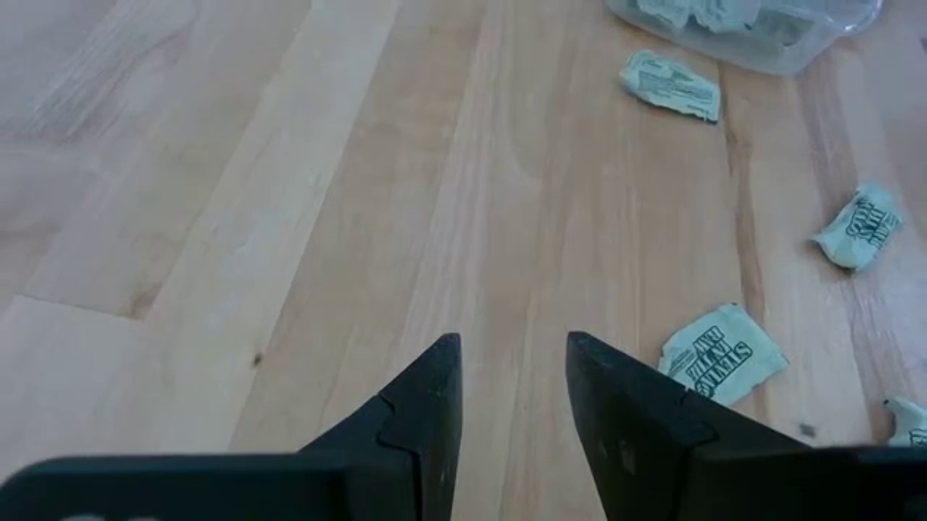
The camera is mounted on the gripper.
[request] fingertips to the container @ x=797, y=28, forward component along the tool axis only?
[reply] 19.1 centimeters
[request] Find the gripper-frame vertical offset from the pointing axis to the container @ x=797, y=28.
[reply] 9.1 centimeters up
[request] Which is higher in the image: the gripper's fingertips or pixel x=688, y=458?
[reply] the gripper's fingertips
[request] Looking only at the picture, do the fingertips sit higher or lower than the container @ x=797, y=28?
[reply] lower
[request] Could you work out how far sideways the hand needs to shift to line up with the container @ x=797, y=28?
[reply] 17.2 centimeters right
